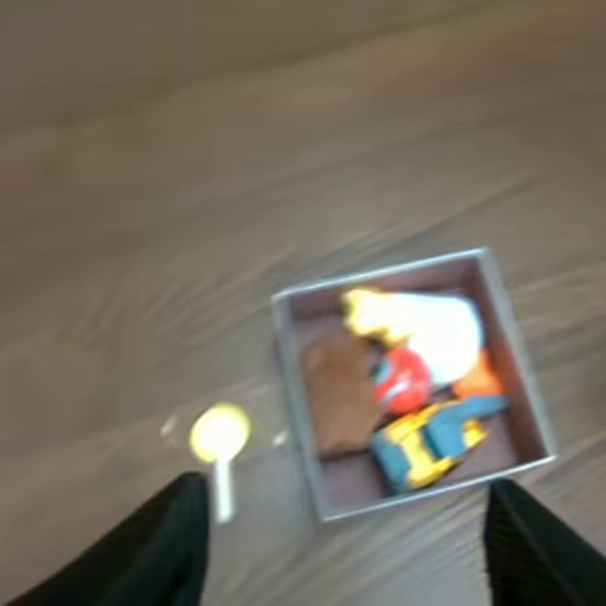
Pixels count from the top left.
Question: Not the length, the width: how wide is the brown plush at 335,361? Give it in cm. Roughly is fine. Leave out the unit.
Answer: 6

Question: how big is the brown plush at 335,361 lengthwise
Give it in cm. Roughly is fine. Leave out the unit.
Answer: 10

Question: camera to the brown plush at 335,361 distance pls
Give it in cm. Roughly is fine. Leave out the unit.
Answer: 46

